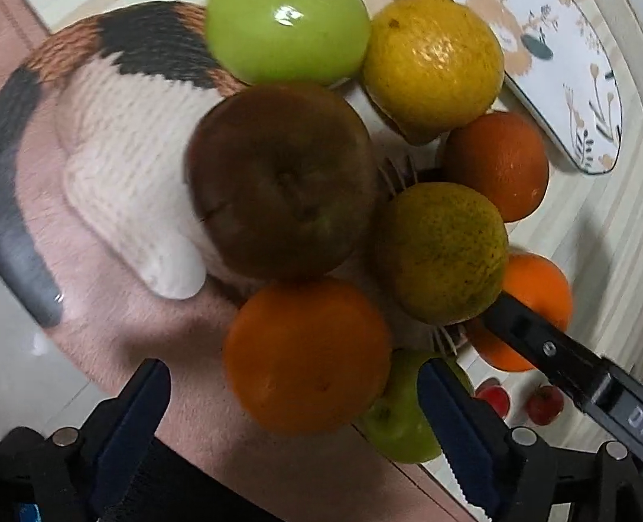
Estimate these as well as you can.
Input: is the point at (256, 269) more distant from the lens than the point at (481, 141)
Return a boolean.
Output: false
Input: Estimate the distance from the camera to the point at (164, 144). A rough figure will do. Answer in a sentence.
Output: It's roughly 13 cm from the lens.
Input: Could you work out the distance between the point at (493, 225) and the point at (463, 469)? A rough figure will do. Tell me briefly.
Output: About 8 cm, straight-line.
Input: Distance from camera: which is greater, the point at (463, 469) or the point at (493, 225)? Answer in a sentence.
Output: The point at (493, 225) lies farther out.
Input: Can you see whether the point at (587, 317) or the point at (33, 118) is farther from the camera? Answer in a sentence.
Output: The point at (587, 317) is more distant.
Input: Work out how far the point at (164, 144) is from the point at (481, 141). A rough figure will do. Tell me briefly.
Output: Just about 13 cm.
